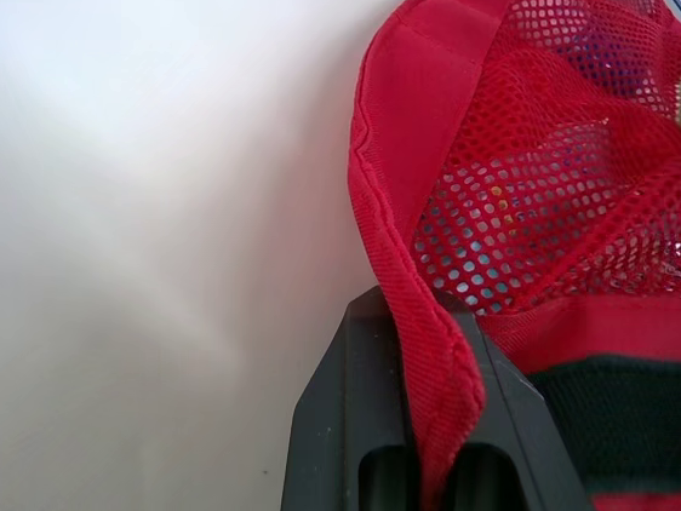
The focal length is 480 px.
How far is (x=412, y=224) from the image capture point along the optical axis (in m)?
0.10

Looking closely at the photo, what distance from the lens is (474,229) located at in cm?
10.4

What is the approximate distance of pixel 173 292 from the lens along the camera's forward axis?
8.3cm

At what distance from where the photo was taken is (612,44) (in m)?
0.15

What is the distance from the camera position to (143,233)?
8.4 centimetres

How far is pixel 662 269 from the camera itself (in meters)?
0.11

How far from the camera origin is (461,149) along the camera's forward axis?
112 millimetres

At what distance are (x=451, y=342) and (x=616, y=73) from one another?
0.14 m

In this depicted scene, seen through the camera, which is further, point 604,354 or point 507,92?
point 507,92

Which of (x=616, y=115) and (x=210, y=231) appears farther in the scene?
(x=616, y=115)

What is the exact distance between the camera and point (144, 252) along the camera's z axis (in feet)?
0.27

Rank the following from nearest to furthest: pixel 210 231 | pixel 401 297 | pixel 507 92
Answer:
pixel 401 297, pixel 210 231, pixel 507 92

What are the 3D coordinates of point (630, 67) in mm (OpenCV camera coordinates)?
(95, -61, 150)

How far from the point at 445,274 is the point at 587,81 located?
93mm

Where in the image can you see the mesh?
(499, 222)

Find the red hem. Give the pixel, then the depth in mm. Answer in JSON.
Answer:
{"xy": [433, 363], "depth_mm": 62}

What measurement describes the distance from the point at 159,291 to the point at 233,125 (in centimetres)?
3.8

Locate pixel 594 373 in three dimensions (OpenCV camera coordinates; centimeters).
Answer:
(4.9, 2.3, 9.0)

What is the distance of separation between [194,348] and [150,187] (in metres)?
0.03
